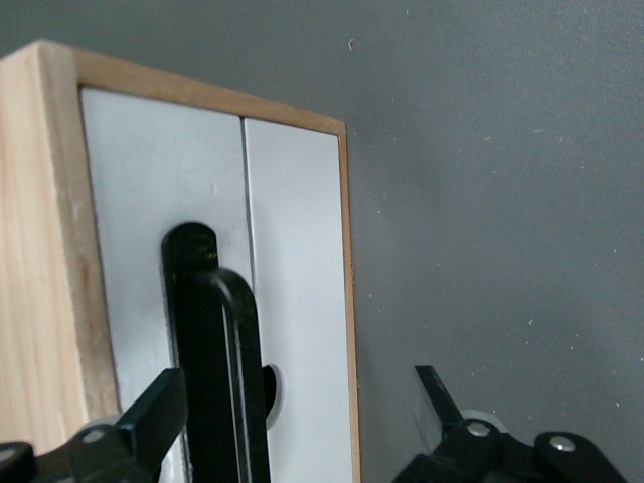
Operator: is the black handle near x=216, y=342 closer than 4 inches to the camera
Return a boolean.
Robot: false
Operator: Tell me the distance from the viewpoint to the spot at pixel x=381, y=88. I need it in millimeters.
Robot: 283
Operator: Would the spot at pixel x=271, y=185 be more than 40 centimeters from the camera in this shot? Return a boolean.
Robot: false
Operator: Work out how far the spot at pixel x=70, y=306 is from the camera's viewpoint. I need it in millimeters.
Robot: 136
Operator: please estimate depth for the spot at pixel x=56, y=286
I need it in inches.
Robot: 5.5
